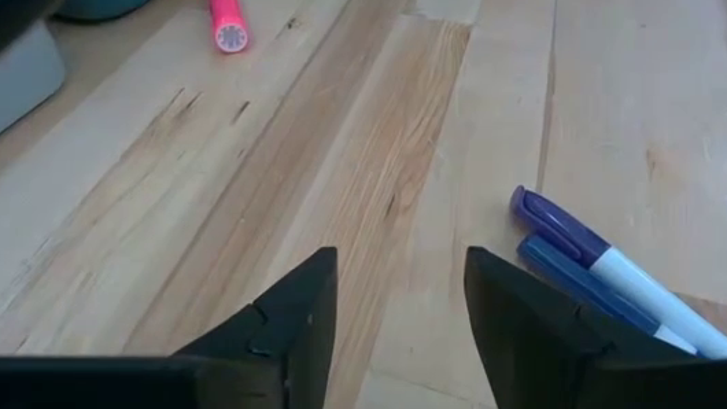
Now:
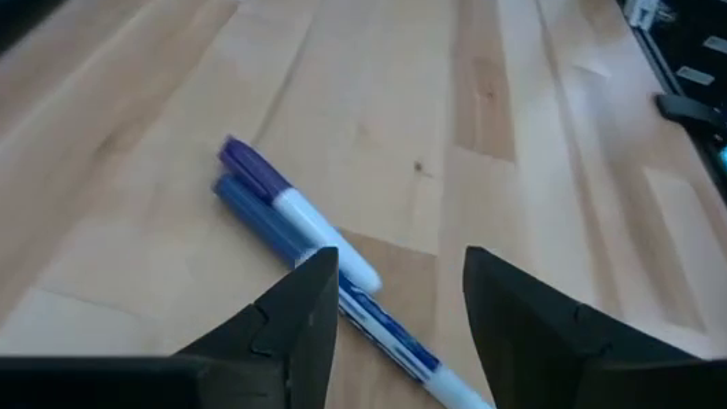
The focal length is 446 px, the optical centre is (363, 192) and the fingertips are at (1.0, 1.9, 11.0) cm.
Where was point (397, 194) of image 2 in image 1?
[724, 241]
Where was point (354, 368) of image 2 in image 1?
out of view
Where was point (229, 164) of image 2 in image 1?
[531, 221]
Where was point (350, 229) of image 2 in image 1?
[687, 294]
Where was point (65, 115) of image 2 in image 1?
[344, 180]
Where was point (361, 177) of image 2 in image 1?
[672, 222]
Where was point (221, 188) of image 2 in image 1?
[525, 250]
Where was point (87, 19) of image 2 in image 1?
[335, 75]
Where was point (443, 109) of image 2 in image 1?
out of view
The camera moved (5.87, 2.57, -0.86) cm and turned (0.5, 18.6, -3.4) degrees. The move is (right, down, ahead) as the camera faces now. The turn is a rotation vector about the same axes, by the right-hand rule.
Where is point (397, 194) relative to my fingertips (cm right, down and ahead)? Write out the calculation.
Match in image 1: (724, 241)
Lens distortion: small
Without the rotation = (724, 241) rotated by (-0.5, -18.6, 3.4) degrees = (526, 250)
Parallax in x = 526 - 397 = 129 px
Pixels from centre = 526 - 363 = 163 px
Depth = (focal length × move right - pixels from centre × move ahead) / parallax = (446 × 5.87 - 163 × (-0.86)) / 129 = (2618.02 - (-140.18)) / 129 = 2758.2 / 129 = 21.4 cm
Right of the camera = (x - centre x) × depth / focal length = (397 - 363) × 21.4 / 446 = 1.6 cm
Down from the camera = (y - centre y) × depth / focal length = (194 - 192) × 21.4 / 446 = 0.1 cm
Offset = (right, down, depth) - fingertips = (1.6, 0.1, 21.4) - (1.0, 1.9, 11.0) = (0.6, -1.8, 10.4) cm
If I closed now, would that point be between the fingertips? no
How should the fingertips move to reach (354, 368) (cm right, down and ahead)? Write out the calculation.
Match in image 1: out of view, so can't triangulate
Depth ≈ 15.1 cm
Right of the camera = (x - centre x) × depth / focal length = (354 - 363) × 15.1 / 446 = -0.3 cm
Down from the camera = (y - centre y) × depth / focal length = (368 - 192) × 15.1 / 446 = 6.0 cm
Offset = (right, down, depth) - fingertips = (-0.3, 6.0, 15.1) - (1.0, 1.9, 11.0) = (-1.3, 4.1, 4.1) cm
If I closed now, would that point be between the fingertips? no
